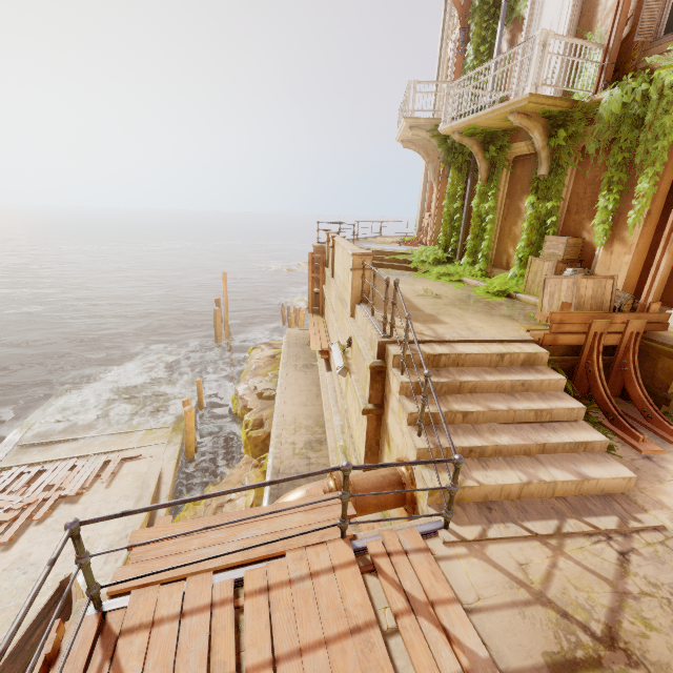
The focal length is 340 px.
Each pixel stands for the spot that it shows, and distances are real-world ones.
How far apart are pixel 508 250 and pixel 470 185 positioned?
8.99 ft

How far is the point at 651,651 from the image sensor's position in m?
2.72

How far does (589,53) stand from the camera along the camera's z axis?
7906 millimetres

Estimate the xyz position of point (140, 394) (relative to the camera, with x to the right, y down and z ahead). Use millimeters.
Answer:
(-10573, 3146, 18141)

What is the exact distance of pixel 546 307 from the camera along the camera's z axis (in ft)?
22.3

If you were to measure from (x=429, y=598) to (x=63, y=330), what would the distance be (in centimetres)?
3593

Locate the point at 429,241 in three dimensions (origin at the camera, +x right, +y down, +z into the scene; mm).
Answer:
(4403, -4503, 15922)

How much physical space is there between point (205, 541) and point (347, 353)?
523 centimetres

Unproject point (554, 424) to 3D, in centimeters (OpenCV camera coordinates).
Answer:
(316, 127, 487)

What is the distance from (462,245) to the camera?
12.2m

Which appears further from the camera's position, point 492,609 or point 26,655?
point 26,655

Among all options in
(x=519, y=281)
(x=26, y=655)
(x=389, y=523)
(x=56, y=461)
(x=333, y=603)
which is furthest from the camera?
(x=56, y=461)

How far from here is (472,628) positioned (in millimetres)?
2791

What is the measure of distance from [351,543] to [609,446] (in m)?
4.08

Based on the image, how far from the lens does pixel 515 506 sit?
4.01 meters

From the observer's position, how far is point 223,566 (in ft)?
10.6

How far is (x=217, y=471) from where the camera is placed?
13.9 metres

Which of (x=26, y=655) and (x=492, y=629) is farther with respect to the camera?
(x=26, y=655)

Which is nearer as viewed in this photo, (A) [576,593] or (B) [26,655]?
(A) [576,593]

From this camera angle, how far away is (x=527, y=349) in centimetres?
572

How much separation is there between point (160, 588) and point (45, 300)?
47.4m

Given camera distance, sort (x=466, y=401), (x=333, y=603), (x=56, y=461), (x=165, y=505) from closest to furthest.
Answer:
(x=165, y=505)
(x=333, y=603)
(x=466, y=401)
(x=56, y=461)

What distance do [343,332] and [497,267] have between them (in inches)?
229
